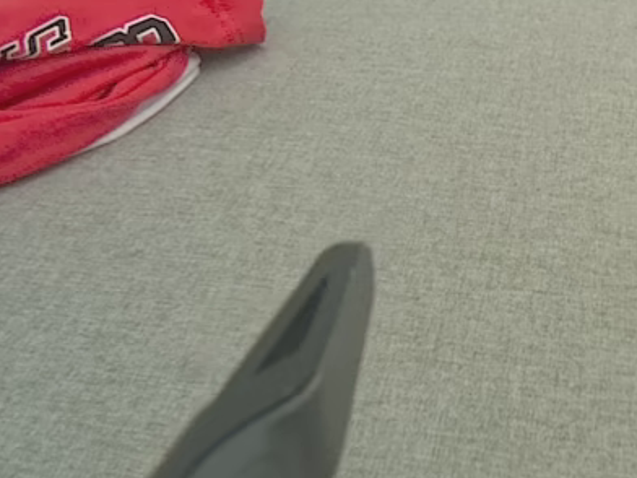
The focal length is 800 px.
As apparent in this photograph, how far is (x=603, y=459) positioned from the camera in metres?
0.184

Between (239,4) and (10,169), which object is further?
(239,4)

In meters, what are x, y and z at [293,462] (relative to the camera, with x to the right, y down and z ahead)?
(-0.002, 0.023, 0.084)

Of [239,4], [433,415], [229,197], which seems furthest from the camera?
[239,4]

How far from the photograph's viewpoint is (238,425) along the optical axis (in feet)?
0.267

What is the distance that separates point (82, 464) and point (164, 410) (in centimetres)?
2.2

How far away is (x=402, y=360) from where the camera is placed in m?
0.214

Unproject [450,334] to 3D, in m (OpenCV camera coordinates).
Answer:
(0.036, 0.026, 0.218)

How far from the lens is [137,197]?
0.939ft

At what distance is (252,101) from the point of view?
1.060 feet

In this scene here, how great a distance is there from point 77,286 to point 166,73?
104mm

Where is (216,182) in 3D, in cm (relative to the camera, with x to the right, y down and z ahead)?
(-3.3, -1.9, 28.5)

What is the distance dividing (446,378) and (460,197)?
73 mm

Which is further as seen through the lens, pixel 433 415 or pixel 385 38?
pixel 385 38

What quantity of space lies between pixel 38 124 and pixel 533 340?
0.611ft

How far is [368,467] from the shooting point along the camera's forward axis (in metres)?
0.195

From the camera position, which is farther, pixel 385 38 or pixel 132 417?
pixel 385 38

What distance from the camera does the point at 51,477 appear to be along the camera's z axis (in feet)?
0.687

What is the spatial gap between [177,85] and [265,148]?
60 mm

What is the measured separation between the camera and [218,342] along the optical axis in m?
0.231

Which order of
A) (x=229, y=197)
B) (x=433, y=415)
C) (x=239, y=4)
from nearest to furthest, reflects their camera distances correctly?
(x=433, y=415)
(x=229, y=197)
(x=239, y=4)

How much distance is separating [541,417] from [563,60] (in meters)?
0.181

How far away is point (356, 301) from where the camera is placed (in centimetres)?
9.9
